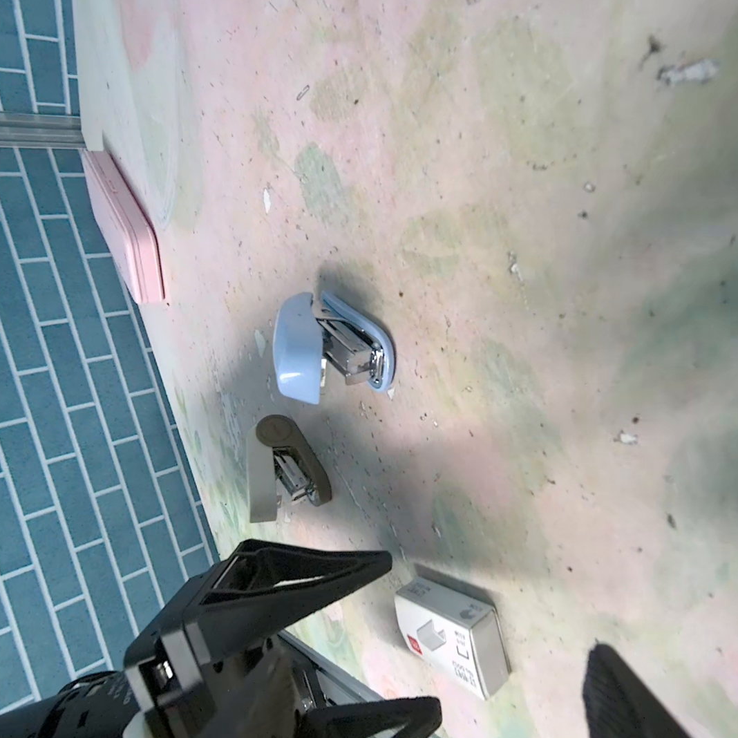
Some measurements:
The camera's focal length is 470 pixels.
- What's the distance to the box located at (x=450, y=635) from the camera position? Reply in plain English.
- 19.4 centimetres.
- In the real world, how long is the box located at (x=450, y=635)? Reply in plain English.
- I make the box located at (x=450, y=635) about 5.7 centimetres.
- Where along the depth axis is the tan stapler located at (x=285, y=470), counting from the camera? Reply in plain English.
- About 30.2 centimetres.
